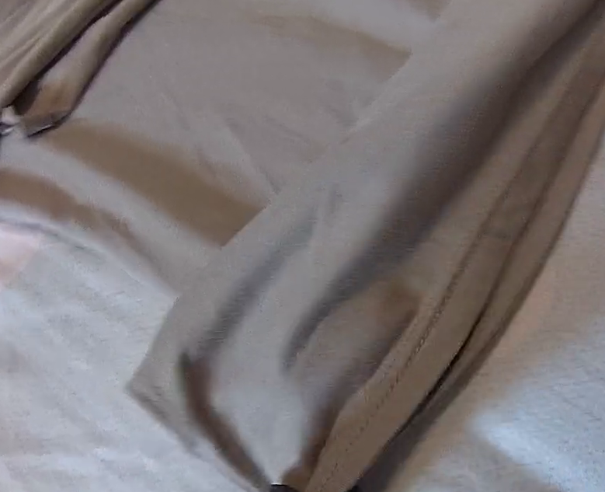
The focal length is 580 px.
What's the z-distance of the spot at column 426, row 174 from the camera?
Answer: 16.8 cm
Determine the distance from the spot at column 426, row 174 to the spot at column 123, row 381.
Answer: 11.4 cm
Please tell me the depth of the spot at column 422, row 64 as seen from the camera.
Answer: 18.7 cm
Say which is more distant from the camera: the spot at column 469, row 382 or the spot at column 123, row 381.
Answer: the spot at column 123, row 381
Work out how far the spot at column 251, row 471 is from the camera's viewpoint.
Answer: 14.7 cm
I need to know which of the spot at column 338, row 341 and the spot at column 425, row 42 is farther from the camera.
Answer: the spot at column 425, row 42
What distance separates the spot at column 469, row 382 from the spot at column 338, row 341?
Answer: 3.8 cm
